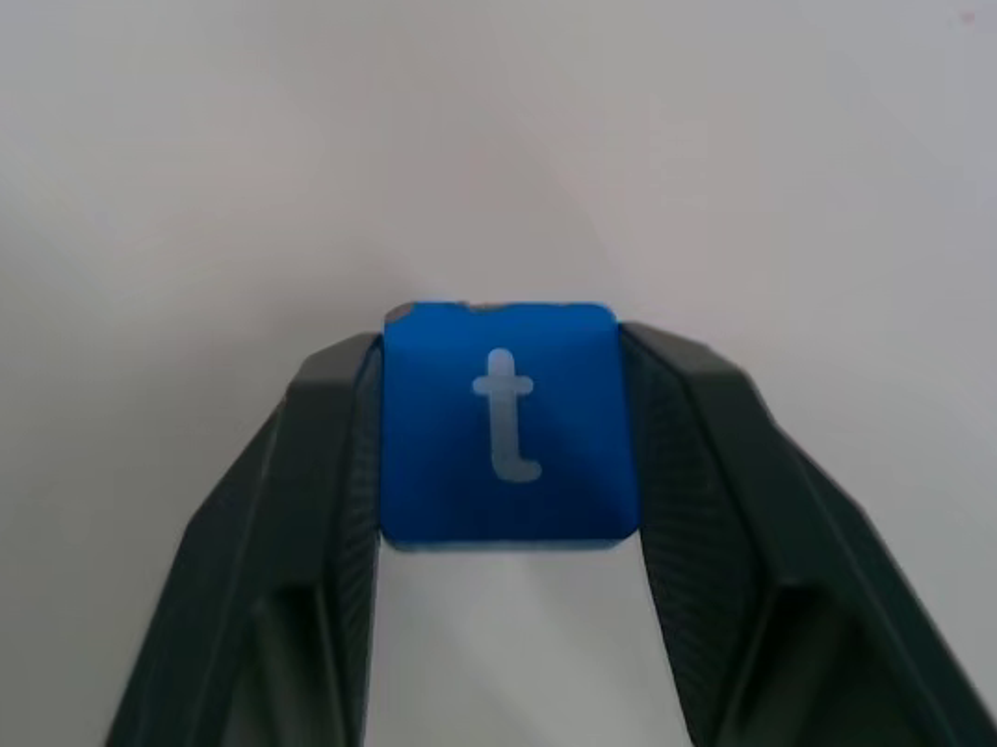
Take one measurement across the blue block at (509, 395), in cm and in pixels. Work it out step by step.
Actual span ≈ 3.1 cm
Opposite edges: (509, 305), (509, 541)
Span in pixels = 541 - 305 = 236 px
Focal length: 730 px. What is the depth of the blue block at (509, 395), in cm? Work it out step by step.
Depth = focal length × actual span / span in pixels = 730 × 3.1 / 236 = 9.6 cm
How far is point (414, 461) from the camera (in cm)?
9.1
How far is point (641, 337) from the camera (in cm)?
9.4
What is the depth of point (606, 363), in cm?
9.7
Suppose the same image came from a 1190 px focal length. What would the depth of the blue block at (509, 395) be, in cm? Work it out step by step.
Depth = focal length × actual span / span in pixels = 1190 × 3.1 / 236 = 15.6 cm
